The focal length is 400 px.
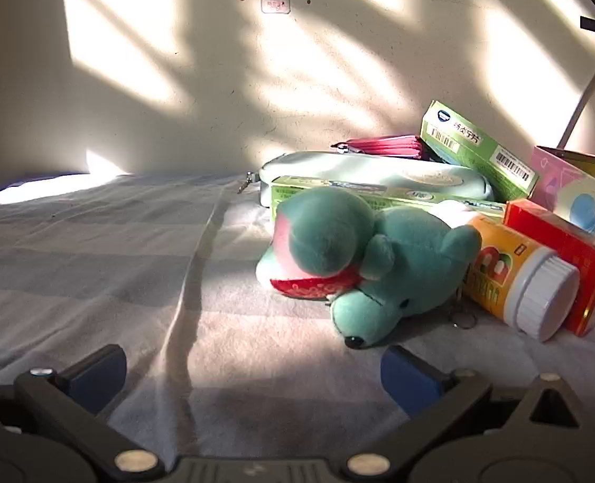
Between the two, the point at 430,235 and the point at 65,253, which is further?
the point at 65,253

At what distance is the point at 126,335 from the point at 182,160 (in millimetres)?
345

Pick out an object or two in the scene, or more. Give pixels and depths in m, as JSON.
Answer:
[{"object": "pale green pouch", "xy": [373, 175], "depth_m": 0.338}, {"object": "red box", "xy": [568, 255], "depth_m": 0.195}, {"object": "grey striped sheet", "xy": [50, 277], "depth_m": 0.250}, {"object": "white cap", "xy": [549, 299], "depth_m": 0.171}, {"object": "teal plush toy", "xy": [373, 255], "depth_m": 0.175}, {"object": "red packet", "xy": [383, 145], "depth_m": 0.389}]

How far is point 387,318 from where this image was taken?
0.623ft

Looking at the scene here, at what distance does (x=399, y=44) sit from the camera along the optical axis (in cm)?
41.7

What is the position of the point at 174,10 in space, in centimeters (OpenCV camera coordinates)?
(-14.1, -28.5, 40.6)

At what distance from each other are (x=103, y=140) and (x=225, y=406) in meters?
0.457

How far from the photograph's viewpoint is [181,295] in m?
0.227

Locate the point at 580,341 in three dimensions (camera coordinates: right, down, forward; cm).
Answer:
(17.7, 5.8, 19.0)

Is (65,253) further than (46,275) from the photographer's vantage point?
Yes

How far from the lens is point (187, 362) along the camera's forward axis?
184 millimetres

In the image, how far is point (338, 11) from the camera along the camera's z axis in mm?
403

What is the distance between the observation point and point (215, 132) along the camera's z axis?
47.9 centimetres

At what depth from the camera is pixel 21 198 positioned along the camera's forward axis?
418 millimetres

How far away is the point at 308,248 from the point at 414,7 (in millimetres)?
391

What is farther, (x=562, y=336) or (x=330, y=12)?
(x=330, y=12)

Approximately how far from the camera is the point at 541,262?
18.2cm

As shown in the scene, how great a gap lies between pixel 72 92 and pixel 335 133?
363 mm
